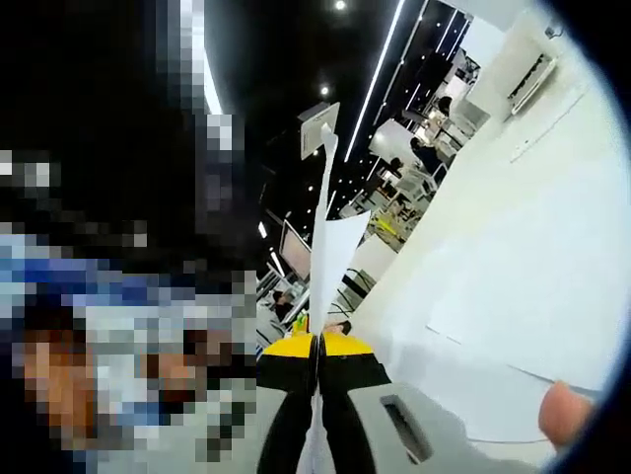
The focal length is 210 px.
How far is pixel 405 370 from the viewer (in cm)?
18.6

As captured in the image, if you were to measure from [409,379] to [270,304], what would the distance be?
13.510 feet

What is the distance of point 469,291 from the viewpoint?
19.1 cm

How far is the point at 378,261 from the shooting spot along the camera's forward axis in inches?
81.38

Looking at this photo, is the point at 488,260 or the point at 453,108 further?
the point at 453,108

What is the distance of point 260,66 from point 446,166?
2825 mm

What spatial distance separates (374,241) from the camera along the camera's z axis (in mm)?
2088

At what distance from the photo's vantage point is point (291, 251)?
0.945m

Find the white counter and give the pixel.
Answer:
(512, 227)

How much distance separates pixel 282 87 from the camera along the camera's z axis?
2269mm

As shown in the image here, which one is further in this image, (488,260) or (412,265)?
(412,265)

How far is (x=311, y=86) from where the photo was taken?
8.522 ft

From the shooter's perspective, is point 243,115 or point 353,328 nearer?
point 353,328

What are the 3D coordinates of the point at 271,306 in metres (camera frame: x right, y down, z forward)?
(-0.900, 1.343, 3.952)

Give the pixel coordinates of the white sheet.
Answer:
[328,242]

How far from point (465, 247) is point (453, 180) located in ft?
1.608

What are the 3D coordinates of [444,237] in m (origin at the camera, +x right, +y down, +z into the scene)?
(0.272, -0.005, 0.382)

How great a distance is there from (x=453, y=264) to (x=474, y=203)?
0.546 feet

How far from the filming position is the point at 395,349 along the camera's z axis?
24.5cm
